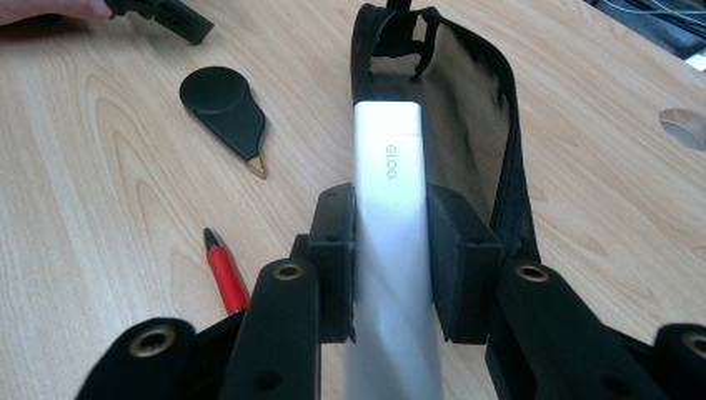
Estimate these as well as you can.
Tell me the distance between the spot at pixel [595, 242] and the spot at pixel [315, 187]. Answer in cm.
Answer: Best guess: 18.7 cm.
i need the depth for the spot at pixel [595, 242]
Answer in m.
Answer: About 0.236 m from the camera.
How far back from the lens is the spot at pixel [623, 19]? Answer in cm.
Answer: 153.6 cm from the camera.
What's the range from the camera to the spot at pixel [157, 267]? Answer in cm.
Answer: Somewhere near 20.6 cm.
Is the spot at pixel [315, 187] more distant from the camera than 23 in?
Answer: no
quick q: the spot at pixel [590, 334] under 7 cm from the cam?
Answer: yes
